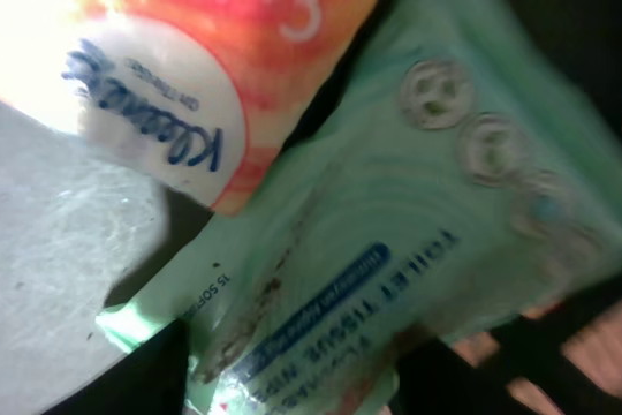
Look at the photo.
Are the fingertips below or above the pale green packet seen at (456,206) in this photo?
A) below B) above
A)
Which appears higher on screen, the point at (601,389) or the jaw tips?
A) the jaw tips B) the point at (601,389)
A)
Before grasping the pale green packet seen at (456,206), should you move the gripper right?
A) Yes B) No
A)
